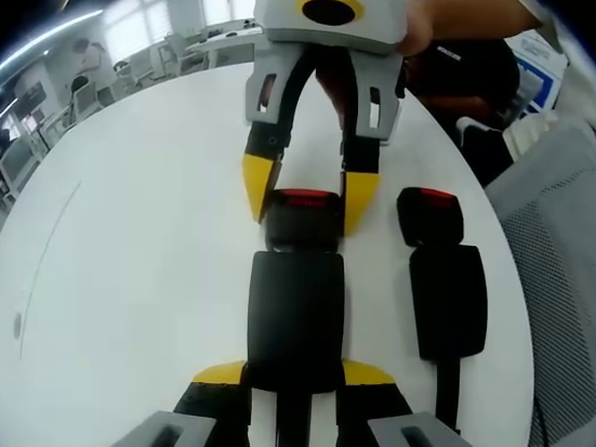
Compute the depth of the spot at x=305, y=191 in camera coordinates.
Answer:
15.9 cm
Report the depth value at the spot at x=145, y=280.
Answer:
14.8 cm
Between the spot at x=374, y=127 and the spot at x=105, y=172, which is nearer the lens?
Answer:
The spot at x=374, y=127
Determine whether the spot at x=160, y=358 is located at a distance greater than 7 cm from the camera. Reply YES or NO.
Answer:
YES
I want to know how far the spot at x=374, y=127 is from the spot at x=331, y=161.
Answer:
8.8 cm
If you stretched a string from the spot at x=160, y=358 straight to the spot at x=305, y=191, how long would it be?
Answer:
15.6 cm
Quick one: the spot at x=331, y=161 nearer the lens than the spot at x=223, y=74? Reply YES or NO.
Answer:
YES
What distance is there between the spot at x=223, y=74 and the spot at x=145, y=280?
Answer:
48.6 cm
